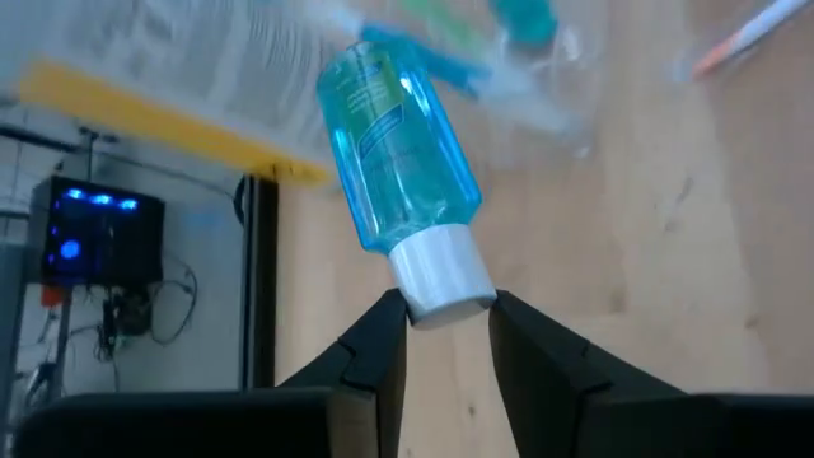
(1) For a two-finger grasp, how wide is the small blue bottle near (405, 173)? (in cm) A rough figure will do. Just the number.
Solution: 3
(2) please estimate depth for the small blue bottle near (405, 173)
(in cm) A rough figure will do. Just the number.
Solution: 10
